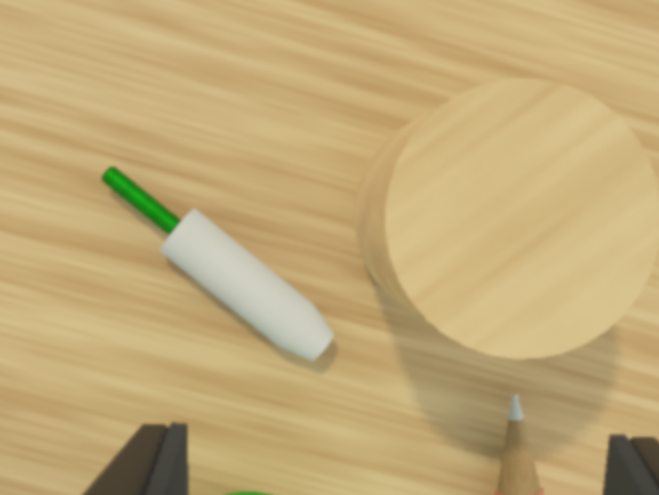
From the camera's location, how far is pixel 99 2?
19.2cm

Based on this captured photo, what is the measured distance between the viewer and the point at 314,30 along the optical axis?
0.195 metres

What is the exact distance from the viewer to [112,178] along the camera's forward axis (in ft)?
0.611

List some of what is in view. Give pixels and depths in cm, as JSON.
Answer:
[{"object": "plug", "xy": [230, 273], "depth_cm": 18.5}, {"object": "cylinder", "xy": [512, 218], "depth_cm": 14.8}]

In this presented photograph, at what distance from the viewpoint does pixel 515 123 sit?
147 millimetres

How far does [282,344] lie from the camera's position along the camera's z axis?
189mm

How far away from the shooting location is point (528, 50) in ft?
0.652

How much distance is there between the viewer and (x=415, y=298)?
0.147 meters
